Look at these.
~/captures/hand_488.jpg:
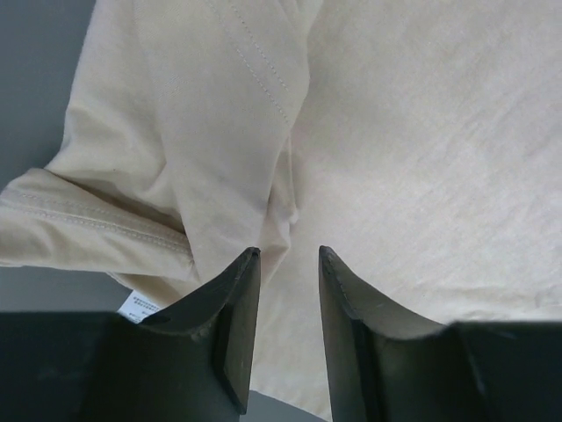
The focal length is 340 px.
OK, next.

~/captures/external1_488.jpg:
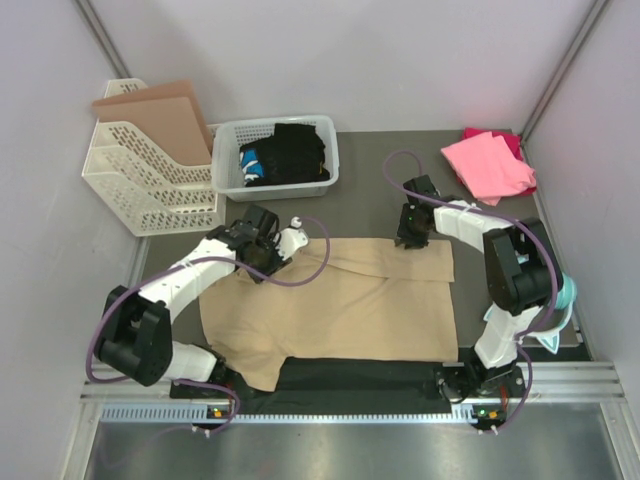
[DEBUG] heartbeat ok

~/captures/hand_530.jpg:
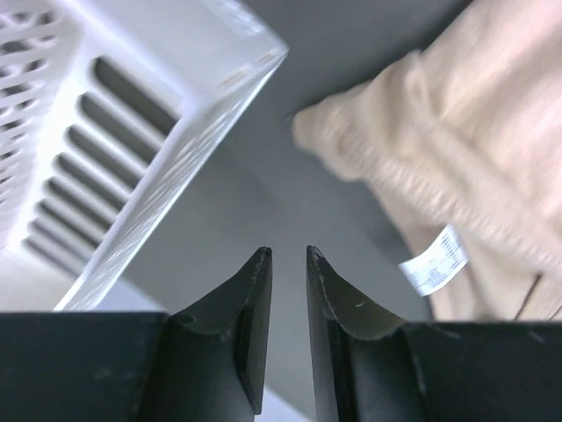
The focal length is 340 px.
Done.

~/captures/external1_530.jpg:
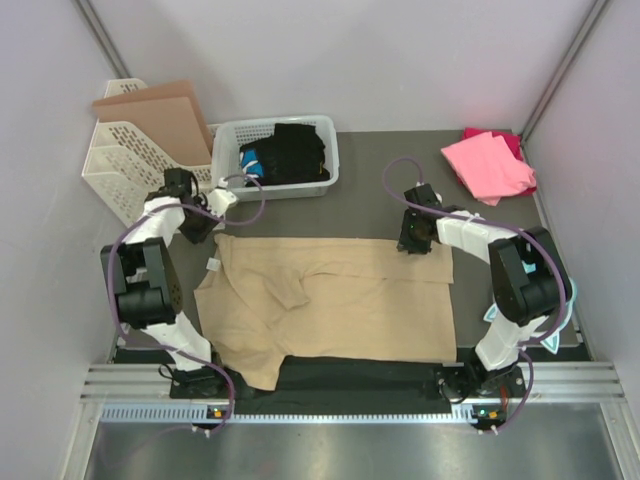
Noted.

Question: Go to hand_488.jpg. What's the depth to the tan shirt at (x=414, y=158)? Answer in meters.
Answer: 0.172 m

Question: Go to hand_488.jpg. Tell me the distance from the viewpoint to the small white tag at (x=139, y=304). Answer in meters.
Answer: 0.232 m

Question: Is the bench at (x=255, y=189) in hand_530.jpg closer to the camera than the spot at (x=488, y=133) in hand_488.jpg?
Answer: no

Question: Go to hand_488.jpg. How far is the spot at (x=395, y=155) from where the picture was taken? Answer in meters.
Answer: 0.173 m

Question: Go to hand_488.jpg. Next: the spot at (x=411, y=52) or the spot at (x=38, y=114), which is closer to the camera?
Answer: the spot at (x=411, y=52)

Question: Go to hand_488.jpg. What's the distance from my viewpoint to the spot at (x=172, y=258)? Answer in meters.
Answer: 0.197 m

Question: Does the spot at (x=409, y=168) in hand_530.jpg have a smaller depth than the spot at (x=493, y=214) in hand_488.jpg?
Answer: yes

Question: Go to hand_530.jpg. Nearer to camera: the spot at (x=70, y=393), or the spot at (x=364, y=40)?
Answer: the spot at (x=70, y=393)

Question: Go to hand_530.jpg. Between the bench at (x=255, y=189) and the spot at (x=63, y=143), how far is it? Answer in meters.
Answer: 0.116 m

